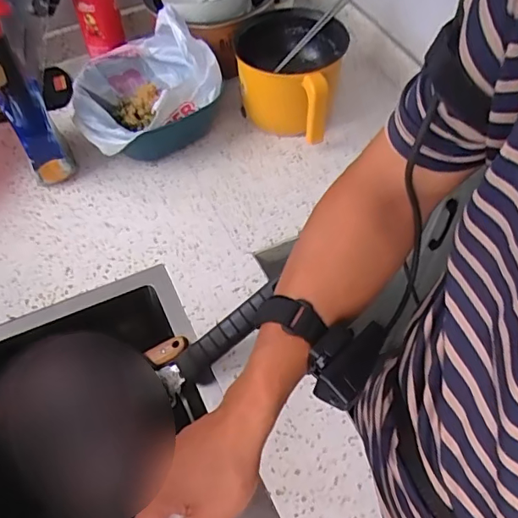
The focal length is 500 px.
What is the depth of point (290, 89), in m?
0.73
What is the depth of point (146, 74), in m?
0.70
